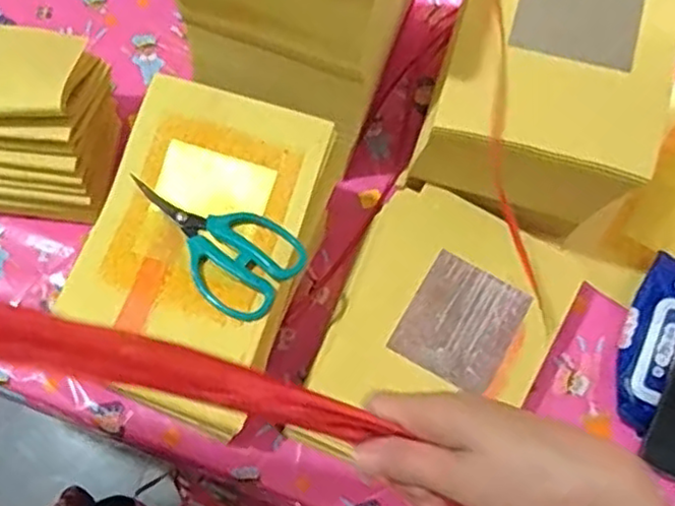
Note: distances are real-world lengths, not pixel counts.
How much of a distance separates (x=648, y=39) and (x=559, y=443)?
0.381 meters

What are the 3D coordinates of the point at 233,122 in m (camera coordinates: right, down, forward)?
(-0.086, -0.105, 0.584)

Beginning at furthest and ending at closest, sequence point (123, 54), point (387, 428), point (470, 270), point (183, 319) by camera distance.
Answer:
1. point (123, 54)
2. point (470, 270)
3. point (183, 319)
4. point (387, 428)

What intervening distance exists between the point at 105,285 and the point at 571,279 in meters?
0.398

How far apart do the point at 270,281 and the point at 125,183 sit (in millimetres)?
144

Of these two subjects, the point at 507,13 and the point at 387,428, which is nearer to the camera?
the point at 387,428

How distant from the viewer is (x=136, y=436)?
62.4 centimetres

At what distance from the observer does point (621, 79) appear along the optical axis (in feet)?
1.900

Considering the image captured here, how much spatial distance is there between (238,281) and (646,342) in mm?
381

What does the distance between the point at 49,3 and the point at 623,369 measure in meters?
0.676

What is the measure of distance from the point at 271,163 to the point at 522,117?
7.49 inches

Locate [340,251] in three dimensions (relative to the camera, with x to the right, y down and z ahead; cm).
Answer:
(0.0, 0.0, 70.6)

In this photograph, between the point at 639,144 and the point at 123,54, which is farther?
the point at 123,54

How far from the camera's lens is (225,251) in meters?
0.559

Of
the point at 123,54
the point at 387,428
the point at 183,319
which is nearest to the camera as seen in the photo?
the point at 387,428

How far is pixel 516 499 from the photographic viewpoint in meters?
0.328

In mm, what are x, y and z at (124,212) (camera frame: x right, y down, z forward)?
(-172, -33, 561)

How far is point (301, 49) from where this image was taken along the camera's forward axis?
1.905 feet

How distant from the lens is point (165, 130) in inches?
22.82

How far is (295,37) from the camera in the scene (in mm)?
569

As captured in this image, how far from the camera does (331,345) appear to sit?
0.627 metres

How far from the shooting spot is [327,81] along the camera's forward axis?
0.598m

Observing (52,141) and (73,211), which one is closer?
(52,141)
